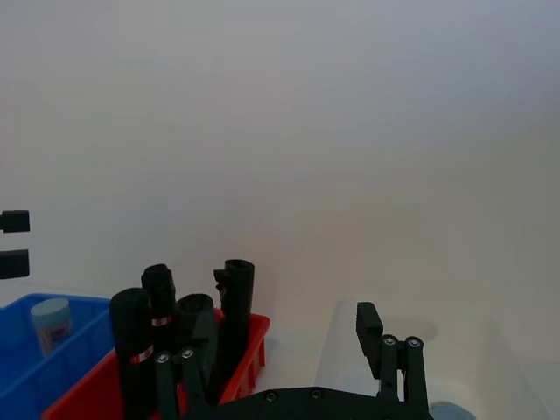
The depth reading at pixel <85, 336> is 50 centimetres.
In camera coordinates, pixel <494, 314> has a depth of 52 centimetres.
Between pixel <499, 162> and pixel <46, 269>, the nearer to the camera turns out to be pixel <499, 162>.
